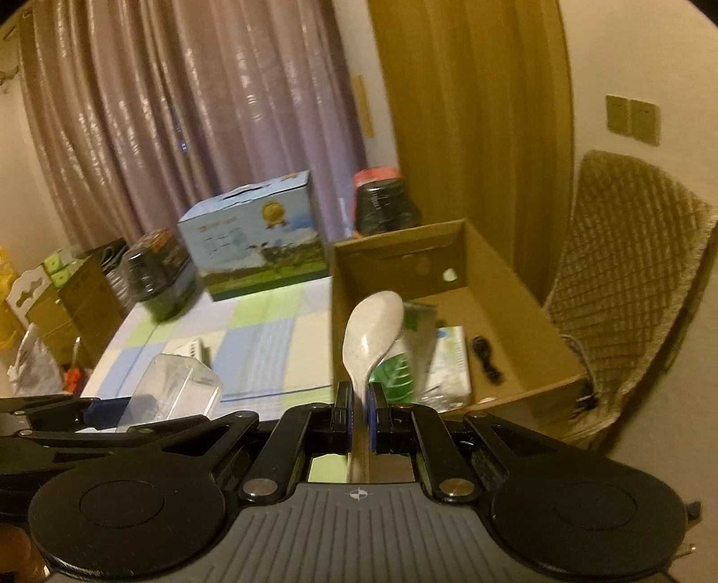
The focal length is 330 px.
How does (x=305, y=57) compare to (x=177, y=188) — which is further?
(x=177, y=188)

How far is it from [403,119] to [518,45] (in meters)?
0.38

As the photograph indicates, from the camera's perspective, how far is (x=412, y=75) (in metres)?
0.60

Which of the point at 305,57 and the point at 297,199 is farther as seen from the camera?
the point at 305,57

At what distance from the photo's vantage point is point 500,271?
398mm

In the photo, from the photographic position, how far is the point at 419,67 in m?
0.59

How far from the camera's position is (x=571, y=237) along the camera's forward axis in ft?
2.45

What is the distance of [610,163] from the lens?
21.28 inches

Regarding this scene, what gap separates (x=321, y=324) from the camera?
57.8cm

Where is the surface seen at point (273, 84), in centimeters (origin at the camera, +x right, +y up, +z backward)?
(-37.9, 102.2, -123.5)

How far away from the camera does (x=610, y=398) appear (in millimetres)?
622

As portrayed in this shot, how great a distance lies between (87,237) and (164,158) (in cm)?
80.6

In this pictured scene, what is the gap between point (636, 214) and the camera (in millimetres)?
499

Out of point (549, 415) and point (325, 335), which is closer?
point (549, 415)

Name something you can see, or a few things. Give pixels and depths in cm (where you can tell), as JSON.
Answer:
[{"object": "black cable", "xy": [487, 359]}, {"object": "white spoon", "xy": [370, 334], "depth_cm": 16.1}, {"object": "clear box", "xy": [180, 388]}, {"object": "cardboard box", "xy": [507, 292], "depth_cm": 38.8}]

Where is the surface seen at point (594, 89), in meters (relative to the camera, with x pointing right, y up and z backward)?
(0.577, 0.538, -0.526)

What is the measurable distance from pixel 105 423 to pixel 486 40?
92.3 cm

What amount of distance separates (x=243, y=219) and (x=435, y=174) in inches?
17.97
